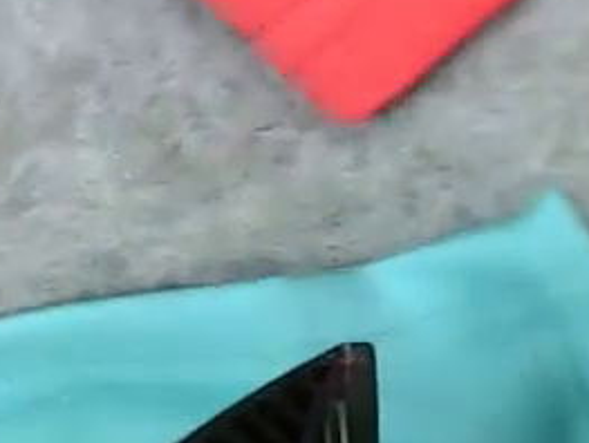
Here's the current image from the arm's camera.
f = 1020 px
The estimated depth of the teal shirt at pixel x=162, y=403 from the camera is 15.9 cm.
The surface at x=370, y=63 sits 13.6 cm from the camera.
Looking through the camera, the surface at x=104, y=175 is about 15.4 cm away.
The segment joining the surface at x=370, y=63 and the surface at x=209, y=198 has a length of 3.5 cm.
From the viewpoint of this photo, the surface at x=361, y=177 is 15.4 cm away.
The estimated depth of the surface at x=256, y=439 from the camera is 11.4 cm.
The estimated depth of the surface at x=155, y=115 from the camera is 15.1 cm.
Measured in 3D, the distance from the teal shirt at pixel x=162, y=403 to the surface at x=218, y=244 is 2.5 cm.
